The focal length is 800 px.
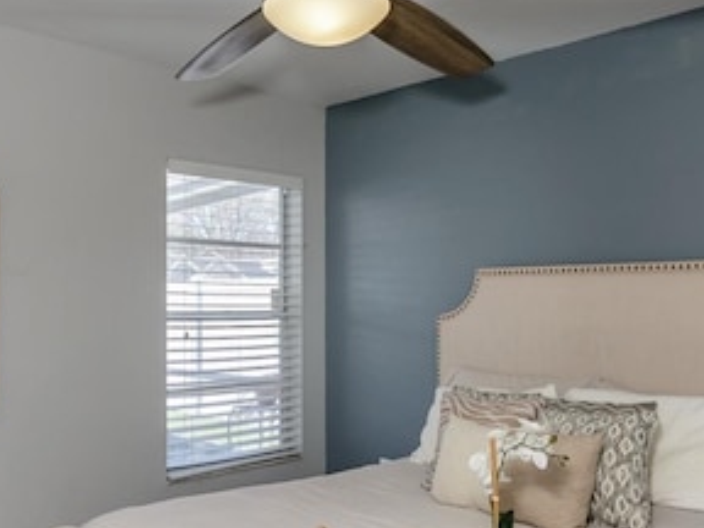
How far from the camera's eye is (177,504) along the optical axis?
2.60 m

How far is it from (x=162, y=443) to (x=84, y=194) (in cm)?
126

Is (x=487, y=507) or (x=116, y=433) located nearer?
(x=487, y=507)

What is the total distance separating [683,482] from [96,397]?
2437 mm

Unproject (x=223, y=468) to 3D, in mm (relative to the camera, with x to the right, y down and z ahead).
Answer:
(-683, 1077, 4125)

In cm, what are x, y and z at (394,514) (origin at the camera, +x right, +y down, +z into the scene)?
(13, 82, 259)

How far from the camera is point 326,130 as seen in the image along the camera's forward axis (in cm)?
476

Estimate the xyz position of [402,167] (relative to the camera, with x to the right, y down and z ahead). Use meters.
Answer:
(0.25, -0.51, 4.36)

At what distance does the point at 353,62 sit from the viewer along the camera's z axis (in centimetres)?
389

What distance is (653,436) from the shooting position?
273 centimetres

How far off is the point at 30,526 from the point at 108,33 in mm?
2164

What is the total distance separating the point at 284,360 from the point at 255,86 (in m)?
1.51

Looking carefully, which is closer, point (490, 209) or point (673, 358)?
point (673, 358)

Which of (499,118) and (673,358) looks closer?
(673,358)

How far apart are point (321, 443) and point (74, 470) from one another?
61.7 inches

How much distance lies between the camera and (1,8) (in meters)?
3.14

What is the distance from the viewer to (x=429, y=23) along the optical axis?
235cm

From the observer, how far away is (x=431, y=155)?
423cm

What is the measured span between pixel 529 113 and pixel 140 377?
7.27 ft

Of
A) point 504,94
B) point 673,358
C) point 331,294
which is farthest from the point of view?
point 331,294

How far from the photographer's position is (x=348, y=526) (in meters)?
2.44

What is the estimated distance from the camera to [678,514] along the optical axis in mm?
2636

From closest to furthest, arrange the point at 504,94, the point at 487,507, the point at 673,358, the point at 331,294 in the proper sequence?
the point at 487,507, the point at 673,358, the point at 504,94, the point at 331,294
